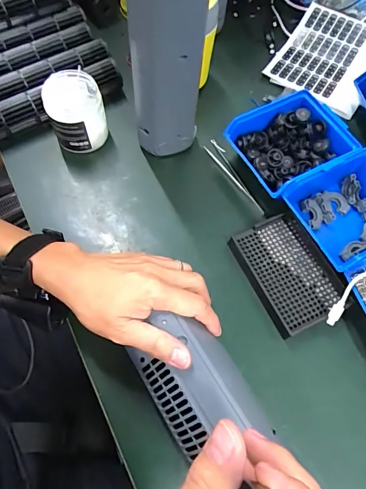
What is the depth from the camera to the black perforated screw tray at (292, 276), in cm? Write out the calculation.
Edge pixels: (260, 222), (319, 321)
True size across the line of sight ~ 14.0 cm
Size in the image = sqrt((319 - 260)**2 + (321 - 222)**2) = 115 px
Focal length ~ 350 px
Depth = focal length * true size / size in the image = 350 * 14.0 / 115 = 42.6 cm
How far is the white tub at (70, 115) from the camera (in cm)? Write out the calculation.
Edge pixels: (60, 70), (93, 152)
True size across the line of sight ~ 12.2 cm
Size in the image = sqrt((93 - 60)**2 + (152 - 70)**2) = 88 px
Depth = focal length * true size / size in the image = 350 * 12.2 / 88 = 48.5 cm
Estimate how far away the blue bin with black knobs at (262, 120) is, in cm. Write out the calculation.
Edge pixels: (245, 163), (332, 112)
True size across the line of sight ~ 13.5 cm
Size in the image = sqrt((332 - 245)**2 + (163 - 112)**2) = 101 px
Depth = focal length * true size / size in the image = 350 * 13.5 / 101 = 46.8 cm
